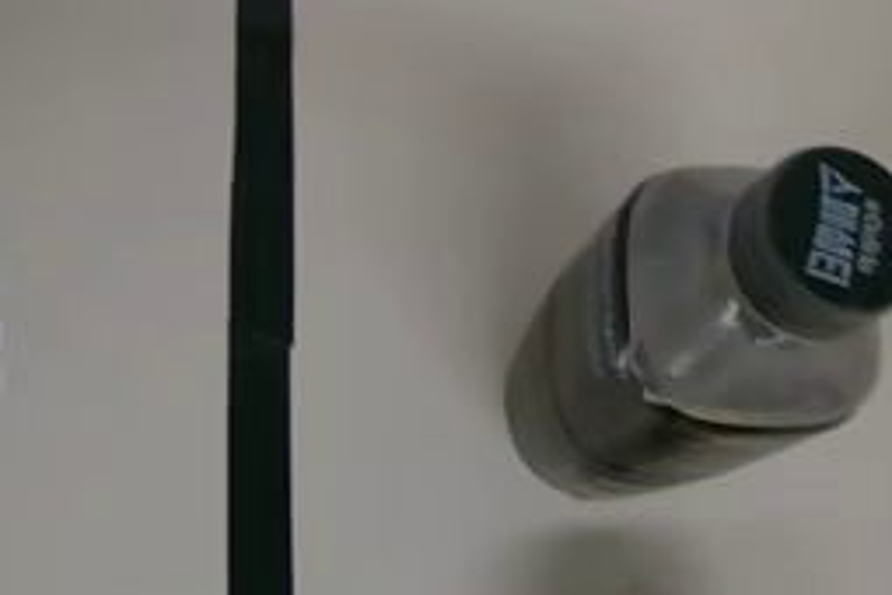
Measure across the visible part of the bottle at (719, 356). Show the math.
Real span ≈ 7.5 cm
Edge pixels: (692, 170), (735, 465)
Span in pixels = √((735 − 692)² + (465 − 170)²) = 298 px
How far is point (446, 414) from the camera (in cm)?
42.2
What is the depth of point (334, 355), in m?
0.418
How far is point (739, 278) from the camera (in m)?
0.302
